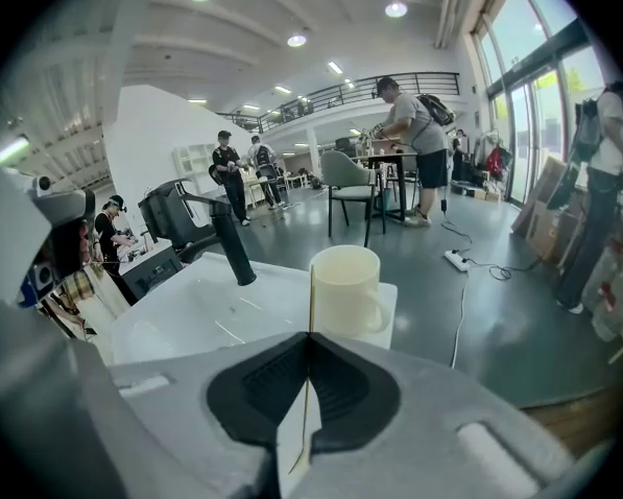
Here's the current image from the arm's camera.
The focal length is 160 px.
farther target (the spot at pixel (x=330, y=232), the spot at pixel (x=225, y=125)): spot at pixel (x=225, y=125)
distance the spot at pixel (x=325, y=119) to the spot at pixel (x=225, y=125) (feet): 10.6
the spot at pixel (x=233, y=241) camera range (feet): 0.9
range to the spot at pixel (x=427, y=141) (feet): 3.5
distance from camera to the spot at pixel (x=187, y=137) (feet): 8.1
